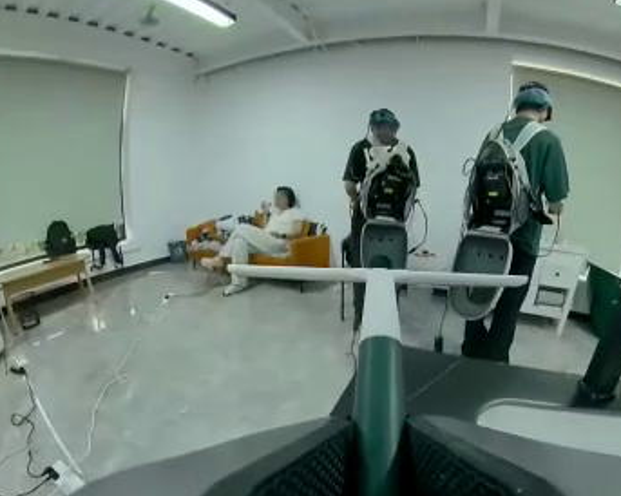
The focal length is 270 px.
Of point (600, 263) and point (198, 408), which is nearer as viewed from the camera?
point (198, 408)

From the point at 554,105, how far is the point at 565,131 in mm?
304

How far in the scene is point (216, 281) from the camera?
334.2cm

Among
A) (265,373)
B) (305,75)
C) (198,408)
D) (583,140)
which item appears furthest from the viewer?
(305,75)

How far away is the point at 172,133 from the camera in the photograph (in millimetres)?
4035

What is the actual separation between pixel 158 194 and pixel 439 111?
3.895m

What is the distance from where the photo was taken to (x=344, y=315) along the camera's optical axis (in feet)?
7.787

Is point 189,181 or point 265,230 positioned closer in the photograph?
point 265,230

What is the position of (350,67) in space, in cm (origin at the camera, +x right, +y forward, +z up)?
(36.9, 299.7, 215.2)

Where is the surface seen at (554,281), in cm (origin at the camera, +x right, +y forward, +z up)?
(211.7, 176.8, -24.6)

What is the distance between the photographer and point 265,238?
3099 mm

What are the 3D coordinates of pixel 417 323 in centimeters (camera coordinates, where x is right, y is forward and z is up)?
(92.2, 220.4, -66.1)

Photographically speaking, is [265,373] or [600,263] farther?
[600,263]

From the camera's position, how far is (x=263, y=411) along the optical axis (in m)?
1.304

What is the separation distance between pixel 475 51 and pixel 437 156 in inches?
50.23

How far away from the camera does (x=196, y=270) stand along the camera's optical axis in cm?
379.3

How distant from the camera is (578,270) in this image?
1651mm

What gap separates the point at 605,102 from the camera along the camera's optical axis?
1717 mm

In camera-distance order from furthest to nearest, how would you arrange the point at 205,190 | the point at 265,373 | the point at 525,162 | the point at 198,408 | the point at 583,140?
the point at 205,190 → the point at 583,140 → the point at 265,373 → the point at 198,408 → the point at 525,162

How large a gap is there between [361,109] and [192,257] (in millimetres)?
2833

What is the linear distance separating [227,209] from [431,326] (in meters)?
3.300

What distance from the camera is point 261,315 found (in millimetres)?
2432

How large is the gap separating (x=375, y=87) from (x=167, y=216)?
340.5 centimetres
